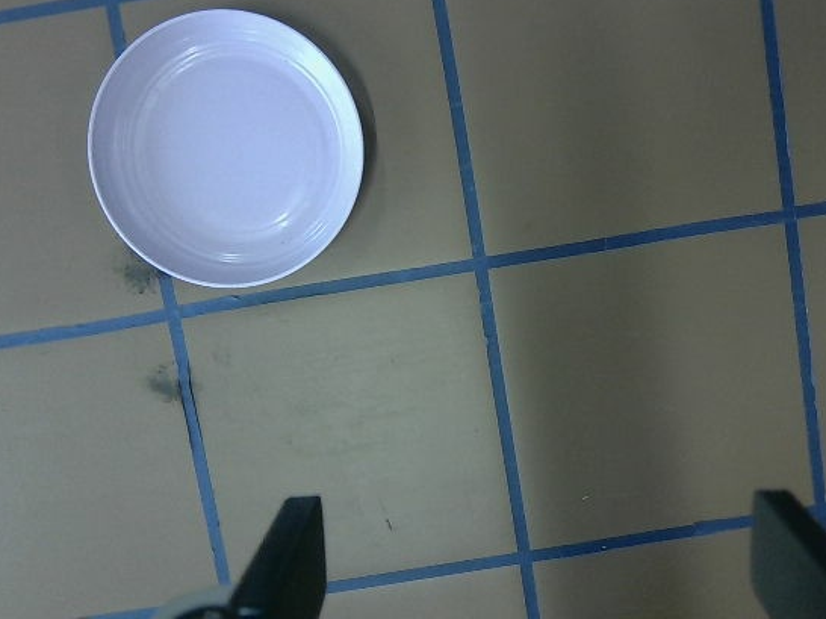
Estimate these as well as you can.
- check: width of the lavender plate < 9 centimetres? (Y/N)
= N.
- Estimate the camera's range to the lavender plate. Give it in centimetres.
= 52.1
